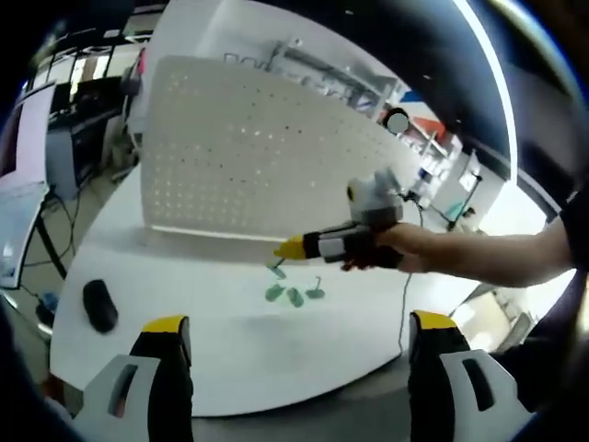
Estimate how far from the lens point (387, 306) is.
461 millimeters
How far is it from point (370, 113) over to point (444, 112)?
2163 millimeters
Point (347, 290) from point (387, 306), distance?
134 millimeters
What is the depth value of point (370, 113)?
2426 millimeters
